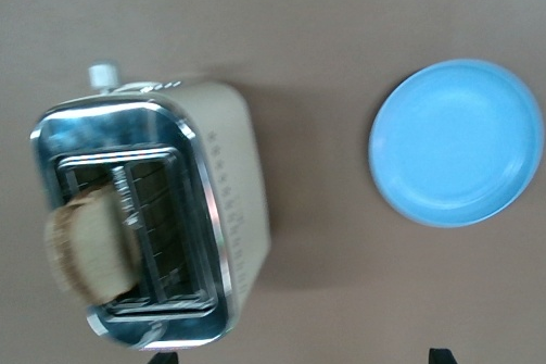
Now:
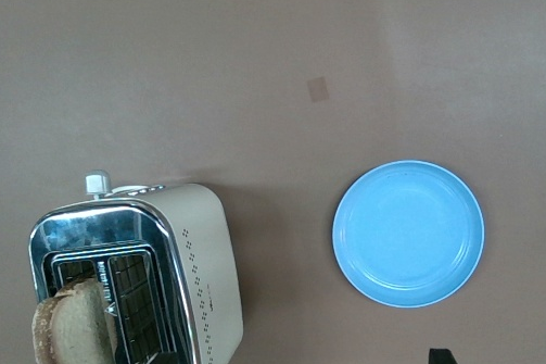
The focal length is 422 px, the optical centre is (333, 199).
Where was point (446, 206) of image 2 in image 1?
[501, 116]
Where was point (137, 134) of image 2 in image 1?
[145, 19]
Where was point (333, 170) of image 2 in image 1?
[374, 69]
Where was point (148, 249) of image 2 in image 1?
[169, 154]
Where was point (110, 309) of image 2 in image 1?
[132, 219]
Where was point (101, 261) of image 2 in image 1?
[118, 166]
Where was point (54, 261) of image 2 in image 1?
[65, 165]
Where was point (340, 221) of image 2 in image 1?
[379, 128]
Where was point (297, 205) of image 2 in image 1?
[331, 110]
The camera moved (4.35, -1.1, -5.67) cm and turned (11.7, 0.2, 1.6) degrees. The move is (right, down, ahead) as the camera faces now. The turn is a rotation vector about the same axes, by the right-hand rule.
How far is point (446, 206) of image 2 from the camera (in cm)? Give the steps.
Same point in image 1: (501, 116)
Lens distortion: small
With the camera's turn undone = (501, 116) rotated by (-11.7, -0.2, -1.6) degrees = (495, 199)
Shift in x = 495 - 446 = 49 px
Pixels from centre = 495 - 333 = 162 px
Depth = (focal length * move right - pixels from centre * move ahead) / shift = (422 * 4.35 - 162 * (-5.67)) / 49 = (1835.7 - (-918.54)) / 49 = 2754.24 / 49 = 56.2 cm
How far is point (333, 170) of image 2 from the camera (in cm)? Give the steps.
Same point in image 1: (374, 69)
Lens distortion: small
With the camera's turn undone = (374, 69) rotated by (-11.7, -0.2, -1.6) degrees = (369, 158)
Shift in x = 369 - 333 = 36 px
Pixels from centre = 369 - 333 = 36 px
Depth = (focal length * move right - pixels from centre * move ahead) / shift = (422 * 4.35 - 36 * (-5.67)) / 36 = (1835.7 - (-204.12)) / 36 = 2039.82 / 36 = 56.7 cm
